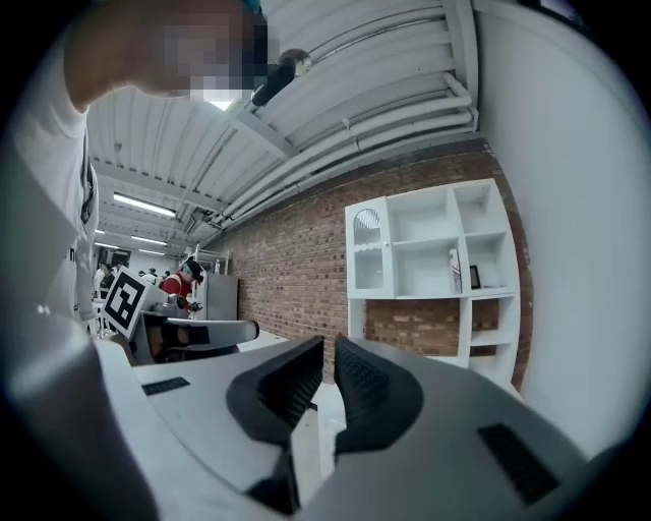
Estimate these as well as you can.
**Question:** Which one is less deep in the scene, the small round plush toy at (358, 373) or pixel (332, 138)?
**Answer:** No small round plush toy in view, so I can't say.

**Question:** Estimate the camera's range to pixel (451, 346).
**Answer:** 0.81 meters

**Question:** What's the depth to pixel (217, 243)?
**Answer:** 3.24 meters

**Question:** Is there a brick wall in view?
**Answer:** Yes

